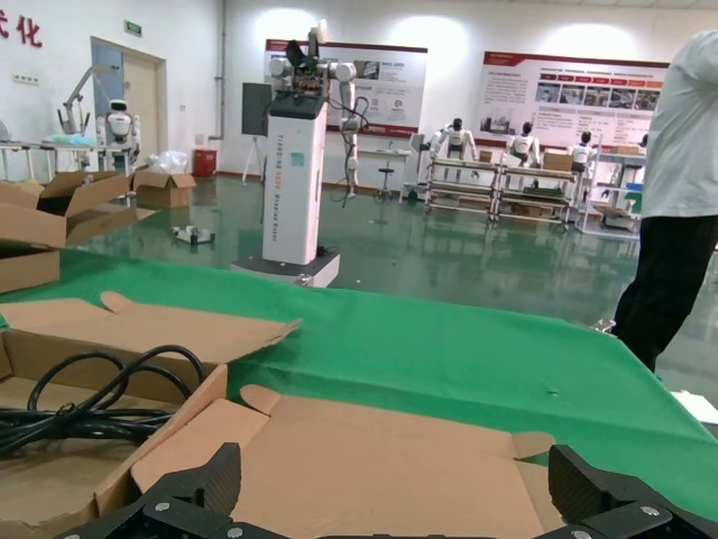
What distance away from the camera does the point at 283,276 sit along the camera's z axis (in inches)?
94.83

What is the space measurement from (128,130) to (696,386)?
575.5 centimetres

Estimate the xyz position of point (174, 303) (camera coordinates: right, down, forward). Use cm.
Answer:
(-29.5, 5.0, 69.2)

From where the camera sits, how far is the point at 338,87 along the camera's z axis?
2755mm

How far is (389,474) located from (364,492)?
0.118 ft

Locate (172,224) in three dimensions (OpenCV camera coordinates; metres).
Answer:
(-1.943, -0.495, 4.499)

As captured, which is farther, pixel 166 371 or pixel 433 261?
pixel 433 261

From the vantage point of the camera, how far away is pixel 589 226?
6070 mm

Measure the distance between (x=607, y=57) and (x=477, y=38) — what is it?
5.908 ft

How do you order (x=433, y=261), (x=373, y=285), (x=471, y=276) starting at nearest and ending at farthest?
(x=373, y=285)
(x=471, y=276)
(x=433, y=261)

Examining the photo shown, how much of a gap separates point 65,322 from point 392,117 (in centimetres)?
663.6

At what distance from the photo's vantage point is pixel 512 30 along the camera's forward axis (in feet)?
20.115

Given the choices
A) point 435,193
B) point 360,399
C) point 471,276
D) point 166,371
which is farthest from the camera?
point 435,193

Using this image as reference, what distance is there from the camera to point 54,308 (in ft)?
1.793

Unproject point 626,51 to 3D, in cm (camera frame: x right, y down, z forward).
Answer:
(363.6, -303.1, 595.8)

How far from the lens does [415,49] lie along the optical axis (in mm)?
6355

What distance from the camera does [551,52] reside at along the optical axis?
6111 millimetres

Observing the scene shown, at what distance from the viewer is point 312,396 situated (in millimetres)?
478

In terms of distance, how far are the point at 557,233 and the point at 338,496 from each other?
6.130 meters

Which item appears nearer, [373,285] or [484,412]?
[484,412]

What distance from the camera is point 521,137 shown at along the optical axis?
619.0cm

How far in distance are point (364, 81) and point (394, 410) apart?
6.823 meters
